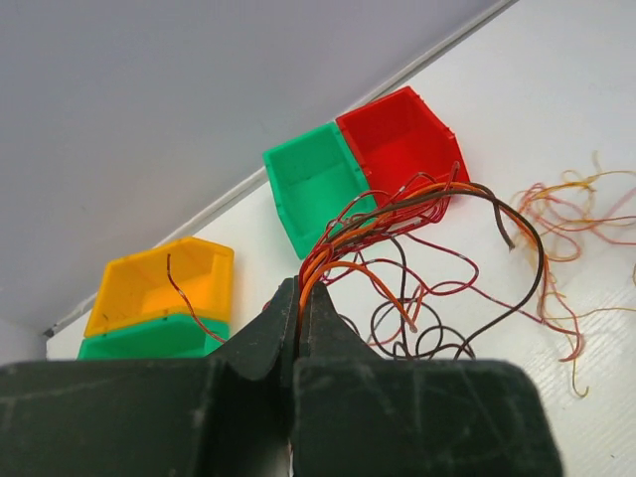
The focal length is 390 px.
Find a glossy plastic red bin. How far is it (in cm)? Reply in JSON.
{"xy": [396, 138], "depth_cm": 61.4}
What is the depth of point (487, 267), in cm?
44.8
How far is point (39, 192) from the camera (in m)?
0.54
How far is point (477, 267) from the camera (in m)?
0.45
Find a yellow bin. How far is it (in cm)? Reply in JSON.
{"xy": [135, 293], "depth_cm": 58.2}
